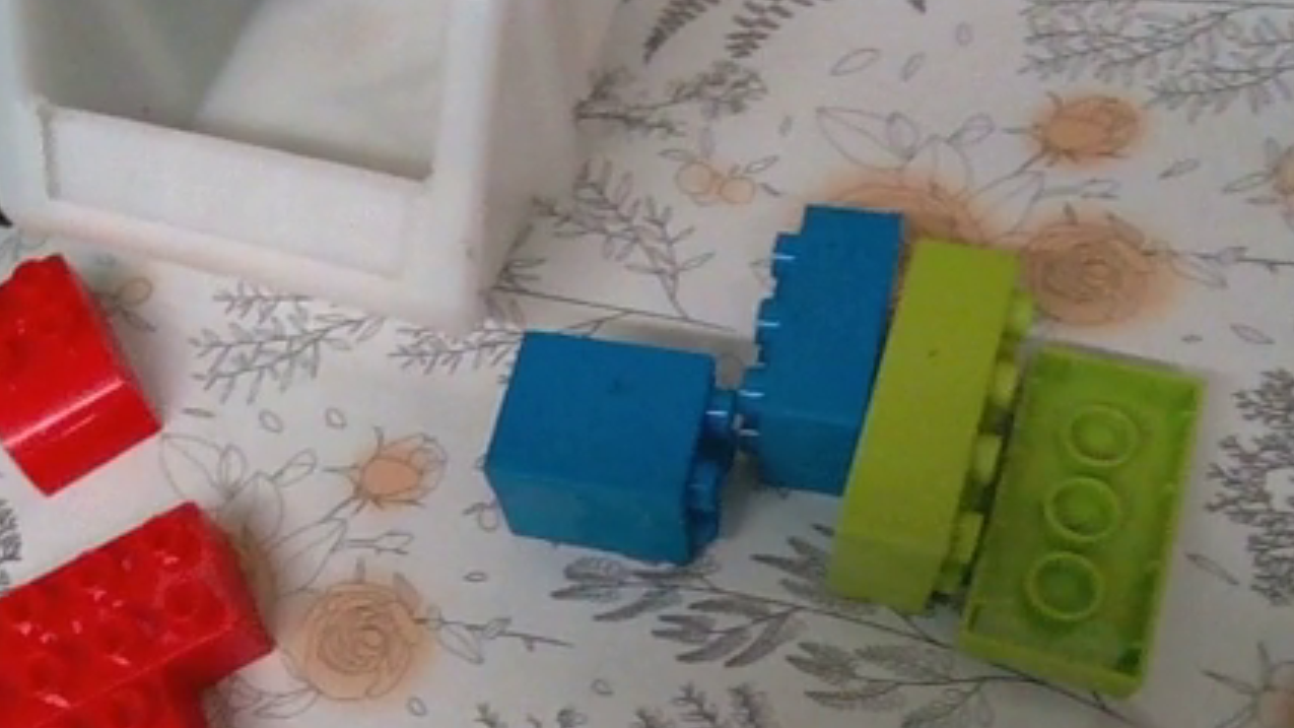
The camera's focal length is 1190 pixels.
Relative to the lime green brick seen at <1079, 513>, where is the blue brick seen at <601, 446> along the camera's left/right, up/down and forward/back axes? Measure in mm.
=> left: 89 millimeters; up: 12 millimeters; forward: 1 millimeter
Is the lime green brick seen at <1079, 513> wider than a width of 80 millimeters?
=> no
